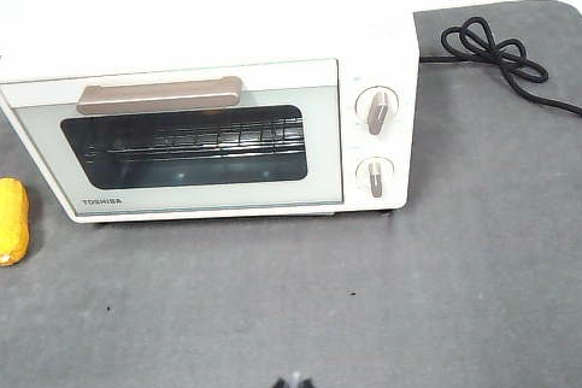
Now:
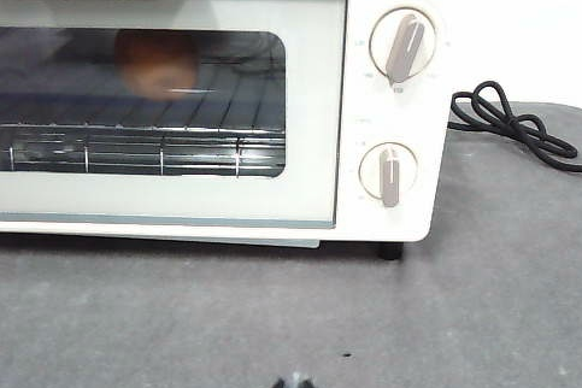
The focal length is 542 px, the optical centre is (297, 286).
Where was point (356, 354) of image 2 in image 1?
[358, 293]
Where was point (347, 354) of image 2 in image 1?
[353, 293]
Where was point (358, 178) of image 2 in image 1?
[356, 177]
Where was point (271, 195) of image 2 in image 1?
[300, 189]
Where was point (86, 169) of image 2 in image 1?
[179, 182]
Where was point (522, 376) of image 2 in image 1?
[455, 301]
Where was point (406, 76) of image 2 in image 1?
[380, 128]
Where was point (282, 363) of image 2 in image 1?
[315, 303]
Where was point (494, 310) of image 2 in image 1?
[448, 252]
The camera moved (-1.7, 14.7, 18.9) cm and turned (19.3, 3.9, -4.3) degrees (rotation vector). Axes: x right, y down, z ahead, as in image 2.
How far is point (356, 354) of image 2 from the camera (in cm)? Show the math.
Match in image 1: (358, 293)
Lens distortion: small
Corrected for the turn = (358, 293) rotated by (-19.3, -3.9, 4.3) degrees = (315, 487)
Parallax in y = 487 − 354 = 133 px
Pixels from centre = 487 − 286 = 201 px
Depth = (focal length × move down − pixels from centre × move ahead) / parallax = (542 × 14.7 − 201 × 18.9) / 133 = (7967.4 − 3798.9) / 133 = 4168.5 / 133 = 31.3 cm
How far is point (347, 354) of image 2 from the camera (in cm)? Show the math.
Match in image 1: (353, 293)
Lens distortion: small
Corrected for the turn = (353, 293) rotated by (-19.3, -3.9, 4.3) degrees = (310, 486)
Parallax in y = 486 − 354 = 132 px
Pixels from centre = 486 − 286 = 200 px
Depth = (focal length × move down − pixels from centre × move ahead) / parallax = (542 × 14.7 − 200 × 18.9) / 132 = (7967.4 − 3780) / 132 = 4187.4 / 132 = 31.7 cm
